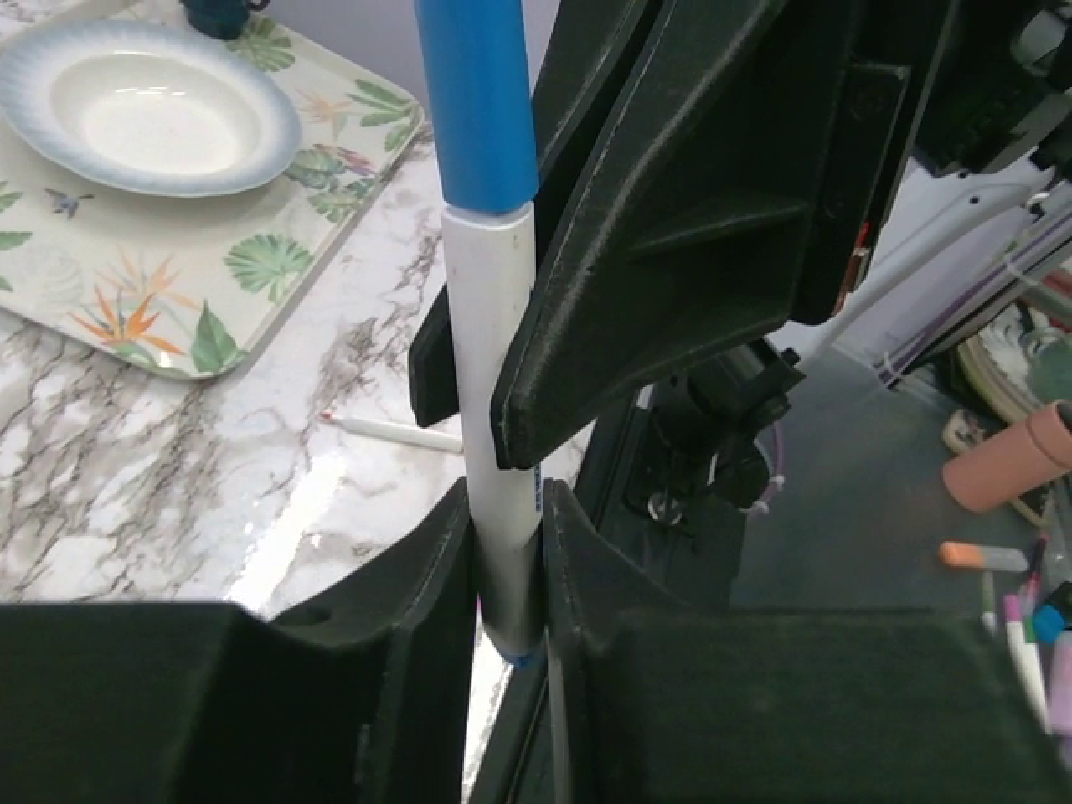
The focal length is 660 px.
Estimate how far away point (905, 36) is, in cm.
12.0
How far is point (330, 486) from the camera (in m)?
0.45
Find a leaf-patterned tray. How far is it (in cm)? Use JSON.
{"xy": [173, 285], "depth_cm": 47.9}
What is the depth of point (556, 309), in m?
0.09
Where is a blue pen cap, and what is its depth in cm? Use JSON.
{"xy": [471, 37], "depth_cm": 7.2}
